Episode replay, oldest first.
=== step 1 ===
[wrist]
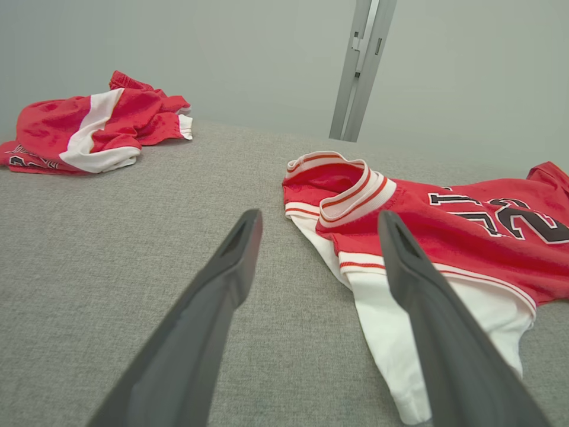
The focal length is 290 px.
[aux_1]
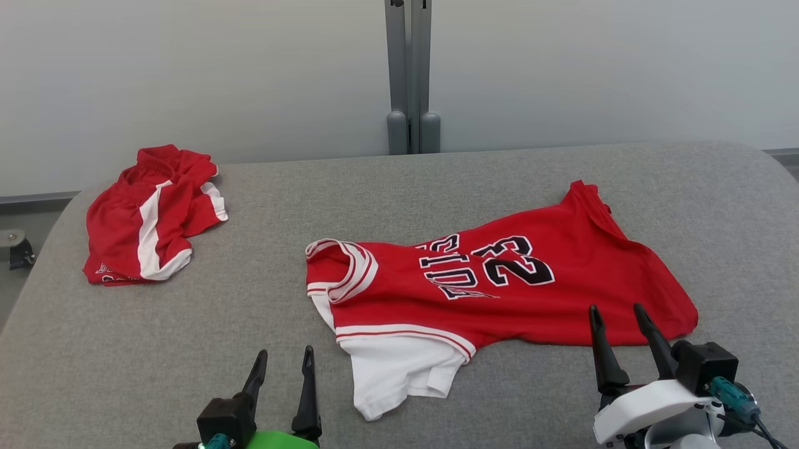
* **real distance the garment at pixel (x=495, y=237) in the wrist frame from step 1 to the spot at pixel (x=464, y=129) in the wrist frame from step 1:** 25.4 inches
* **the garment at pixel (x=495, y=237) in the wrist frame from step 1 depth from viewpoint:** 8.9 inches
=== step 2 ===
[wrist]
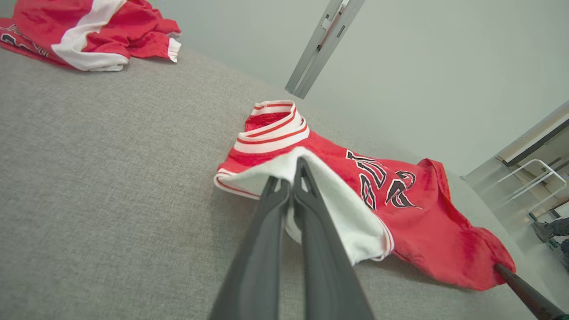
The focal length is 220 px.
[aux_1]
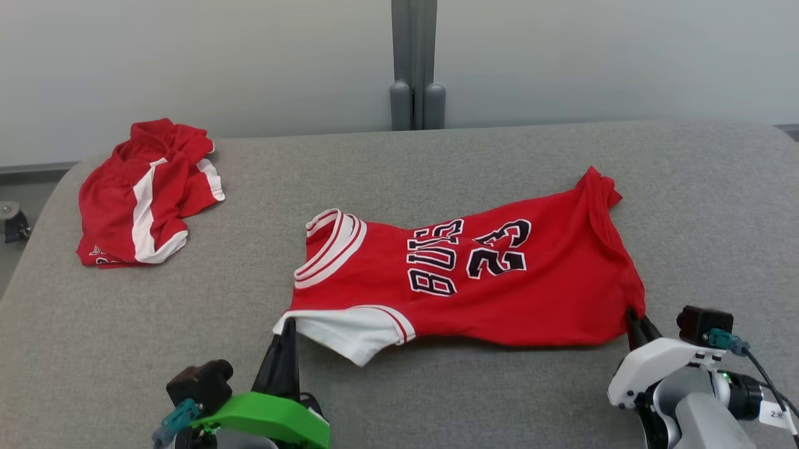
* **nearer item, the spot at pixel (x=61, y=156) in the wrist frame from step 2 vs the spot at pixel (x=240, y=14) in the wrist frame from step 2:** the spot at pixel (x=61, y=156) in the wrist frame from step 2
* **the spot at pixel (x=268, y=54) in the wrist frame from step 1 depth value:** 25.9 inches
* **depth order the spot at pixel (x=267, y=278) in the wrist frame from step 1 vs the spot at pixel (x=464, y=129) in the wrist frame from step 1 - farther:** the spot at pixel (x=464, y=129) in the wrist frame from step 1
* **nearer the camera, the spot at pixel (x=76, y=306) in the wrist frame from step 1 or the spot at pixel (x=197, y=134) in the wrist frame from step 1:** the spot at pixel (x=76, y=306) in the wrist frame from step 1
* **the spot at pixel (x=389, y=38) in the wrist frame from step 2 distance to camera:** 25.3 inches
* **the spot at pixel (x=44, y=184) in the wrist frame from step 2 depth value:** 5.6 inches
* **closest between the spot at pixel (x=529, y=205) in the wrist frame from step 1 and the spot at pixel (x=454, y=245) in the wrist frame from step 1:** the spot at pixel (x=454, y=245) in the wrist frame from step 1
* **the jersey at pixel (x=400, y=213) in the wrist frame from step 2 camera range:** 10.9 inches
